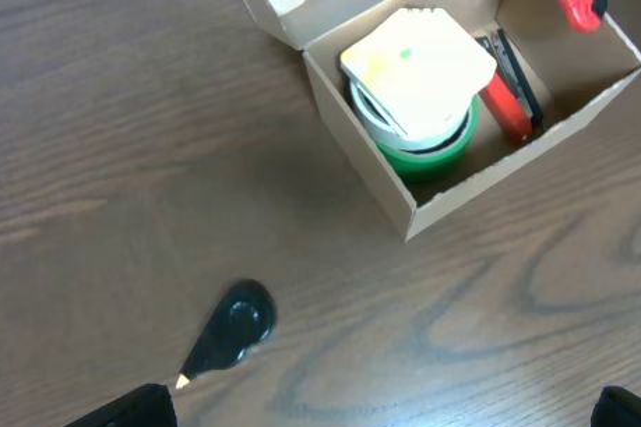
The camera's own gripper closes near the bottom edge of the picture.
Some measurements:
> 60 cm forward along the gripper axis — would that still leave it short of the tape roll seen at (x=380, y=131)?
No
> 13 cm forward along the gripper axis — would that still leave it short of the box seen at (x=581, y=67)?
Yes
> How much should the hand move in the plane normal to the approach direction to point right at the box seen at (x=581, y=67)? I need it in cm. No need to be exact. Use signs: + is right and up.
[15, 5]
